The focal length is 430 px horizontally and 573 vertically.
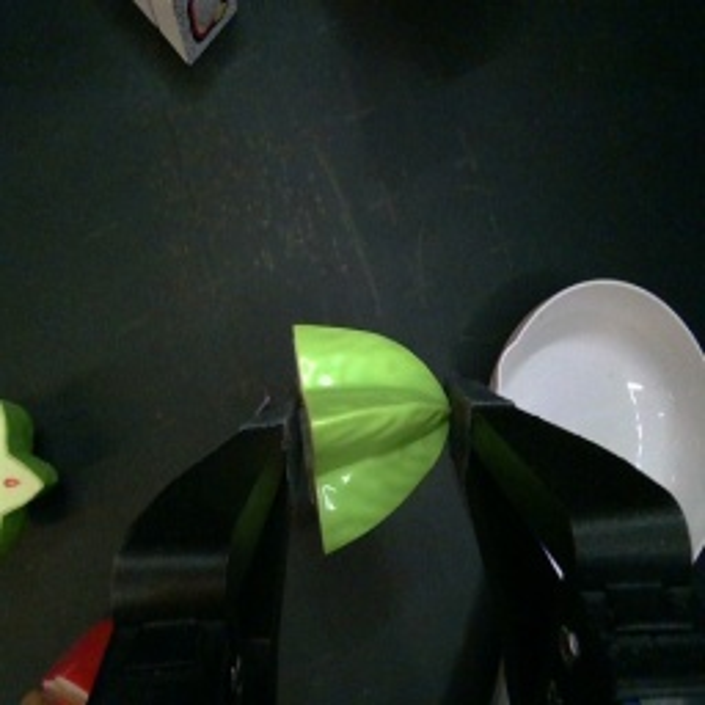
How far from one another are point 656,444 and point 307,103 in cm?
23.8

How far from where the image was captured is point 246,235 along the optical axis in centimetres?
22.5

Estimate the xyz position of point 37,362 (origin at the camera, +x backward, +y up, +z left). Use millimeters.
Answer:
(-206, -4, 152)

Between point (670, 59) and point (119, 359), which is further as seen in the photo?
point (670, 59)

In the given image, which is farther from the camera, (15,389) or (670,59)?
(670,59)

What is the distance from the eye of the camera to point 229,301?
8.67 inches

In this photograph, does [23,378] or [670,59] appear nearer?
[23,378]

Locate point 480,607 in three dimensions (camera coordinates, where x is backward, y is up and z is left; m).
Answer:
(-0.223, -0.100, -0.065)

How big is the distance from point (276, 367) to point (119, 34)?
0.519 feet

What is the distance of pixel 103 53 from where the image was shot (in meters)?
0.23

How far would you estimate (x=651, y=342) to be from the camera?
0.747 ft

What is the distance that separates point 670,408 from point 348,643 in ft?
0.64

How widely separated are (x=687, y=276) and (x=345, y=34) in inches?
8.97

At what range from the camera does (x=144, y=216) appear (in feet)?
0.72

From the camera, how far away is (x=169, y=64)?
230mm

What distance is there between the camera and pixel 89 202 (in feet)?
0.71

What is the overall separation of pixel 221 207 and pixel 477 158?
14.4cm

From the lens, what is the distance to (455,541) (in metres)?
0.23

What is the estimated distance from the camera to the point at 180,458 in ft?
0.69

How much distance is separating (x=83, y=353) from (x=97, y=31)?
0.13m

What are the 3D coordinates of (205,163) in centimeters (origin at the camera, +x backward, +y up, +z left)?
(-22.7, 7.4, 7.9)
